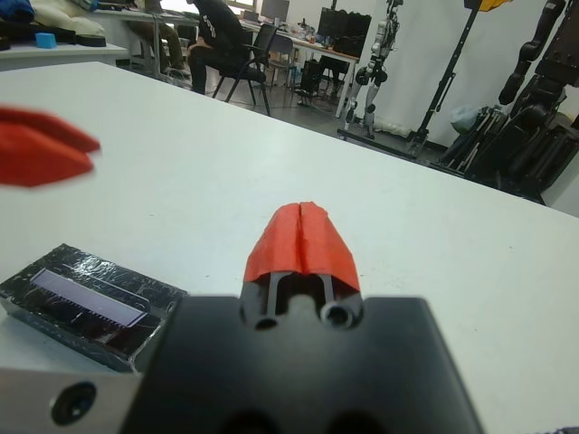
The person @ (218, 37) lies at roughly 2.53 metres from the camera.
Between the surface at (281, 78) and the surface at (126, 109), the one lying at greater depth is the surface at (281, 78).
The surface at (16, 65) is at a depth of 0.74 metres.
